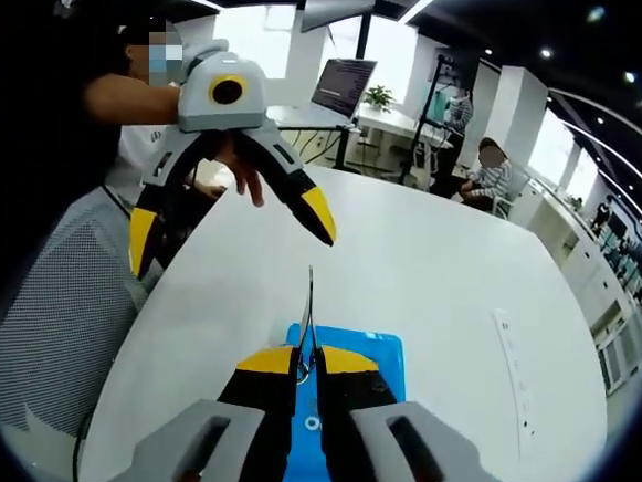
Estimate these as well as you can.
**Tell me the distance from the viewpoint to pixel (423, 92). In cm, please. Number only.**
310.8

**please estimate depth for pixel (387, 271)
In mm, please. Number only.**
384

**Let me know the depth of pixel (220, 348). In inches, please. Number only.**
9.1

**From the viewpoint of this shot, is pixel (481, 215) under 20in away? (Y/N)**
N

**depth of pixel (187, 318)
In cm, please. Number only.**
24.8

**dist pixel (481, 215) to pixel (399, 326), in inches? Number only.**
24.5

